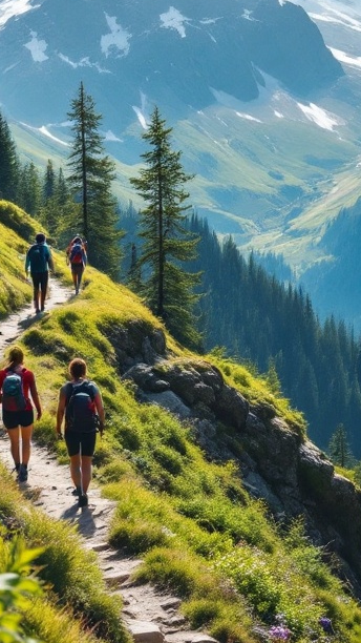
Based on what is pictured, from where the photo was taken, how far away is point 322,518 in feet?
99.6

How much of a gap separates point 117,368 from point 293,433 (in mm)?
9052

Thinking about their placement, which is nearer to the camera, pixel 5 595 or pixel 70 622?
pixel 5 595

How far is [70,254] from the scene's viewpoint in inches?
1298

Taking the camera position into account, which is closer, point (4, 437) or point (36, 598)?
point (36, 598)

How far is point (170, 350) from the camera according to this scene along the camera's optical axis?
3273cm

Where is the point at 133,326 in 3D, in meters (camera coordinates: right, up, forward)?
(-1.82, -0.17, 28.79)

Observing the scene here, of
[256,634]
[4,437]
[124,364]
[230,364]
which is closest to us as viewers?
[256,634]

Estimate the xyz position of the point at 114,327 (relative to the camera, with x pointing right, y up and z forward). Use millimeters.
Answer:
(-2462, -207, 27777)

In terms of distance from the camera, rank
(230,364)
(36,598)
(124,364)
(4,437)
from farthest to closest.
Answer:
1. (230,364)
2. (124,364)
3. (4,437)
4. (36,598)

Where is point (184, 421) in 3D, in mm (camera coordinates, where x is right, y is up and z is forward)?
(110, -3296, 24737)

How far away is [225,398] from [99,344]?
578 cm

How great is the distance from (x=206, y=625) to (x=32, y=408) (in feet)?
17.3

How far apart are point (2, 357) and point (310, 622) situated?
13.6 metres

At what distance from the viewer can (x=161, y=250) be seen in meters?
41.4

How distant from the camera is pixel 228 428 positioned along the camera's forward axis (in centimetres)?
2801

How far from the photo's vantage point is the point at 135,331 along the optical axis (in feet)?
94.3

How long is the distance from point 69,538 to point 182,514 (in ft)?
22.9

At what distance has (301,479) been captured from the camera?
30.1 m

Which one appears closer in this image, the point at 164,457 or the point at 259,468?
the point at 164,457

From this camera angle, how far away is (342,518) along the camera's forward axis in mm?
31121

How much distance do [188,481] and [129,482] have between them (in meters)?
4.09

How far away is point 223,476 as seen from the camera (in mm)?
22987
